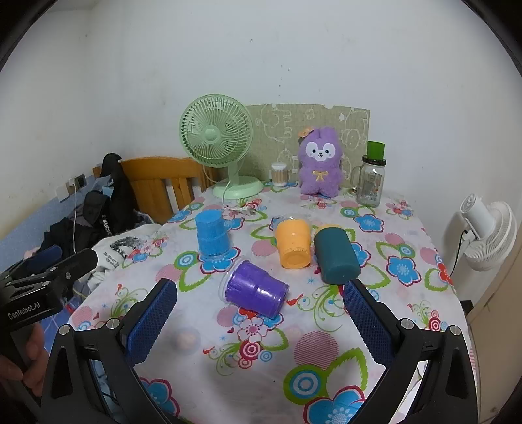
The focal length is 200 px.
In terms of actual size, which is smaller: the purple plush toy or the orange cup @ (x=292, y=233)?
(1) the purple plush toy
(2) the orange cup
(2) the orange cup
Relative to the photo, should the purple cup @ (x=247, y=286) be pushed down or up so it arrives at the purple plush toy?
(1) down
(2) up
(2) up
Toward the purple plush toy in the image: is the orange cup @ (x=292, y=233) moved up or down?
(1) down
(2) up
(2) up
The purple plush toy stays put while the purple cup @ (x=247, y=286) is moved to it. Is that move closer to the camera or farther from the camera?
(1) farther
(2) closer
(1) farther
If a person carried the purple plush toy to the orange cup @ (x=292, y=233), would they be moving it farther from the camera or closer to the camera?
(1) farther
(2) closer
(2) closer
